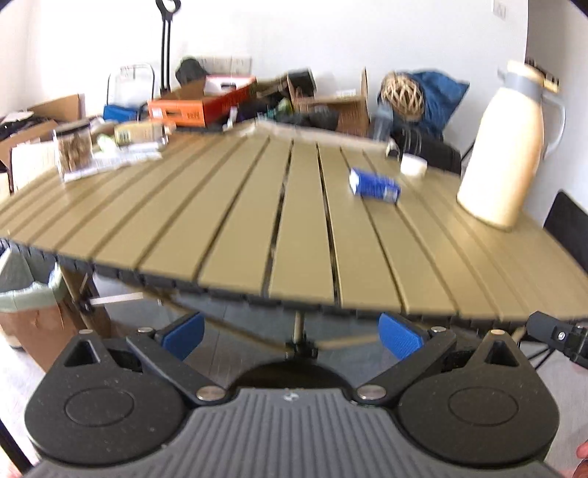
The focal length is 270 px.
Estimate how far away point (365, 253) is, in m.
0.289
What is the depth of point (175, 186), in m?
0.375
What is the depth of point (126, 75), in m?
1.010
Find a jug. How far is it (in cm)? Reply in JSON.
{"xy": [504, 146], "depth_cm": 35.2}
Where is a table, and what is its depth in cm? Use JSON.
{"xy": [220, 235], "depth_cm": 28.3}
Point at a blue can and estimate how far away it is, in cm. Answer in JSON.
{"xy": [374, 186], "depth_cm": 41.6}
